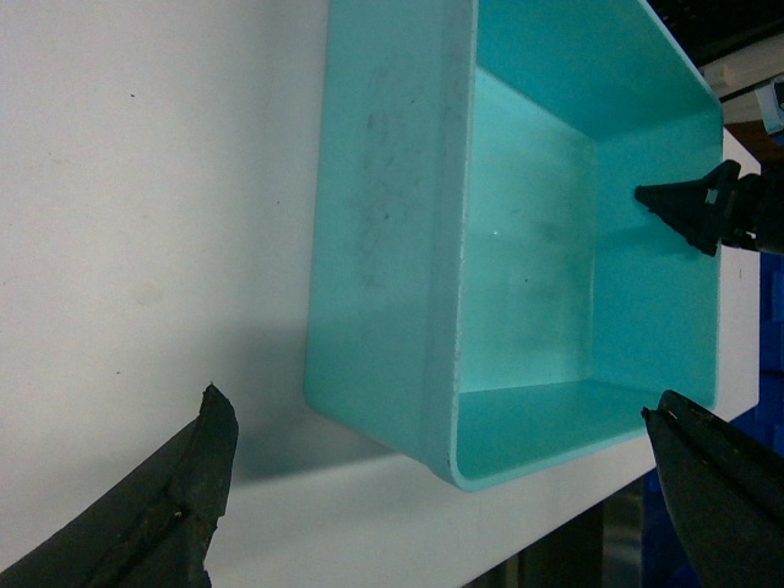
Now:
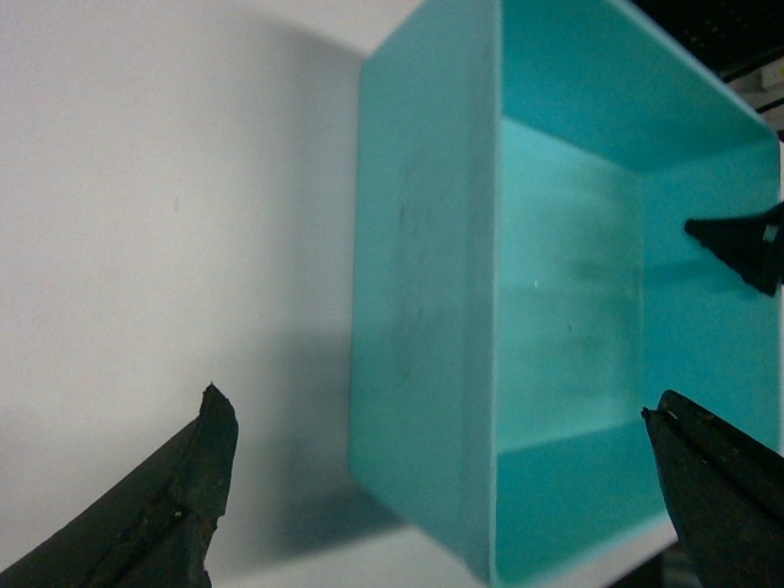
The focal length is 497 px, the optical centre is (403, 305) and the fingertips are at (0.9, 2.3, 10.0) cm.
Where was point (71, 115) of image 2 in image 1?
out of view
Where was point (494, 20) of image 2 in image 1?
out of view
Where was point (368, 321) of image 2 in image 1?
[330, 235]
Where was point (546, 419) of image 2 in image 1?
[503, 366]
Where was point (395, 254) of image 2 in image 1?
[362, 158]
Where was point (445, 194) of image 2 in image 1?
[416, 98]
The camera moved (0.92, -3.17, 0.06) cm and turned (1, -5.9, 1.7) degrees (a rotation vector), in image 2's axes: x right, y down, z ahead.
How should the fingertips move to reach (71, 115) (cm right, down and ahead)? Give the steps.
In image 1: out of view, so can't triangulate
Depth ≈ 17.4 cm
Right of the camera = (x - centre x) · depth / focal length = (71 - 403) · 17.4 / 497 = -11.6 cm
Down from the camera = (y - centre y) · depth / focal length = (115 - 305) · 17.4 / 497 = -6.7 cm
From the fingertips = (right, down, depth) - fingertips = (-11.6, -6.7, 17.4) - (0.9, 2.3, 10.0) = (-12.5, -9.0, 7.4) cm
Would closing now pinch that exact spot? no
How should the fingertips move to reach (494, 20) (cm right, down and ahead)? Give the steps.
In image 1: out of view, so can't triangulate
Depth ≈ 16.1 cm
Right of the camera ≈ 3.0 cm
Down from the camera ≈ -9.4 cm
From the fingertips = (right, down, depth) - fingertips = (3.0, -9.4, 16.1) - (0.9, 2.3, 10.0) = (2.1, -11.7, 6.1) cm
Would closing now pinch that exact spot? no
